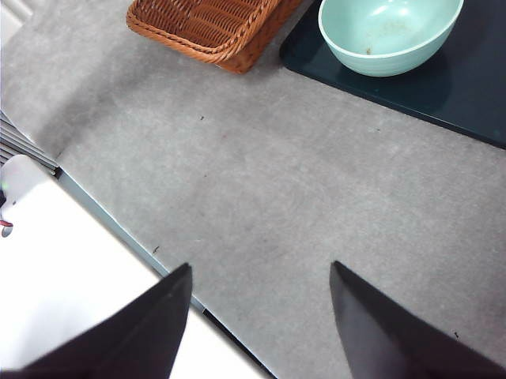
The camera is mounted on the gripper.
The brown wicker basket @ (234, 37), when compared with the black tray @ (455, 91) in the photo, sits on the left.
Horizontal direction the teal bowl @ (378, 37) must be moved in the image to align with the gripper: left.
Gripper direction (vertical, image) to get closer to the black tray @ (455, 91): up.
best vertical move in the frame to get away from the brown wicker basket @ (234, 37): down
